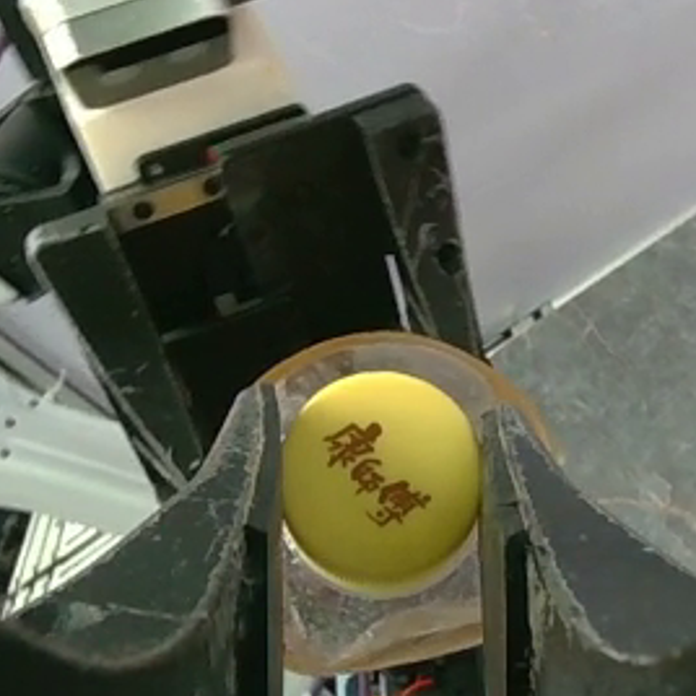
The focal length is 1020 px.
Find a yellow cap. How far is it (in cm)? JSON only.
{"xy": [377, 450], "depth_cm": 13.6}
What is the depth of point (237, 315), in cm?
29.6
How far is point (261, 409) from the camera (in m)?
0.137
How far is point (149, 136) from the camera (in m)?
0.273
